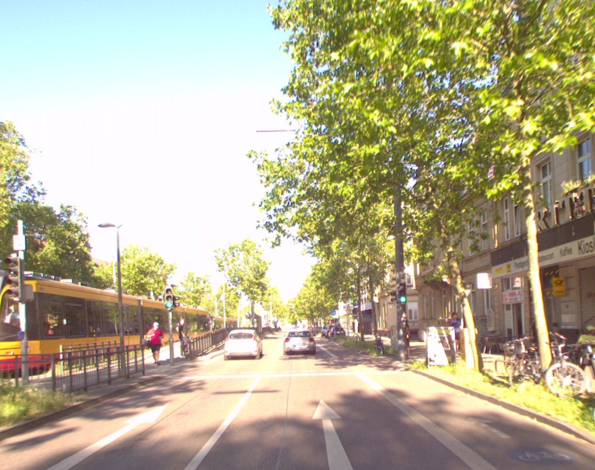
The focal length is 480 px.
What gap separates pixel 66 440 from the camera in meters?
6.27

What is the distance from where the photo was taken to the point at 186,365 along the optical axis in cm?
1984

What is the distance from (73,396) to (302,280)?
67873 mm

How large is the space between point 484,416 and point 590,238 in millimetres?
8255

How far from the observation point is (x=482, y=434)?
5.87m

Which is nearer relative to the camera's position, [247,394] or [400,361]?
[247,394]

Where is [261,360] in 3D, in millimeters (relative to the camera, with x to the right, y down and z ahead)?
(-1695, 5932, 22141)

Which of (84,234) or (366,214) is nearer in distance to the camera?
(366,214)

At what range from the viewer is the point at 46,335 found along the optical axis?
55.3ft

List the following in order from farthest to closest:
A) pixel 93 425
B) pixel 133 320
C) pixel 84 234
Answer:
pixel 84 234
pixel 133 320
pixel 93 425

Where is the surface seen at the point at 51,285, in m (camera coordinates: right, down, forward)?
(-8.67, 1.84, 17.34)

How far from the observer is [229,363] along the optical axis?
20934mm

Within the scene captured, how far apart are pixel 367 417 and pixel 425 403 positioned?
5.77 ft

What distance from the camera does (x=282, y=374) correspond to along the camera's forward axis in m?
14.9

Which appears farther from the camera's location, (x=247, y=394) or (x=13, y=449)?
(x=247, y=394)

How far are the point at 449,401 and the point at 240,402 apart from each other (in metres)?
4.14

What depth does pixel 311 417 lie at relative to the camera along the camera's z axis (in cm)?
748

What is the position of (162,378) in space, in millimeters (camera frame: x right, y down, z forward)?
(-4198, 4441, 14615)

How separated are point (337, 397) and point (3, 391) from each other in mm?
6244

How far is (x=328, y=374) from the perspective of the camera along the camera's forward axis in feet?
48.2

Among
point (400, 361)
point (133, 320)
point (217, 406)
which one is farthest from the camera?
point (133, 320)

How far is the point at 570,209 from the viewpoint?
47.4 ft

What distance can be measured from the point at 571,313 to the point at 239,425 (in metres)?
14.5
